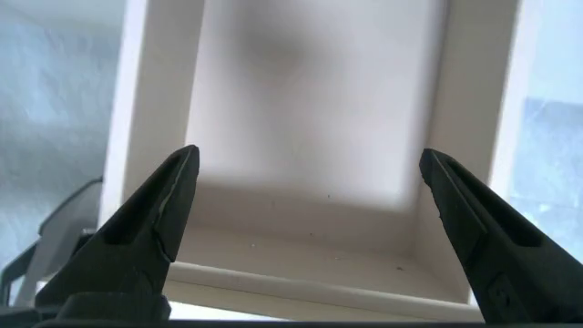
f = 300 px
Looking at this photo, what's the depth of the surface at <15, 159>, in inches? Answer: Approximately 30 inches.
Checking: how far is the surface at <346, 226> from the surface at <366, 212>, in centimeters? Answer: Approximately 3 centimeters.
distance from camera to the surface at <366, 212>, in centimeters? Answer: Approximately 37 centimeters.
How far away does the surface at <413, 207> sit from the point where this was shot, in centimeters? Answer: Approximately 38 centimeters.
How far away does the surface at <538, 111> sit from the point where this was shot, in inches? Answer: Approximately 30 inches.
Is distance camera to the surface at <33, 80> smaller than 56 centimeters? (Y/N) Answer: N.
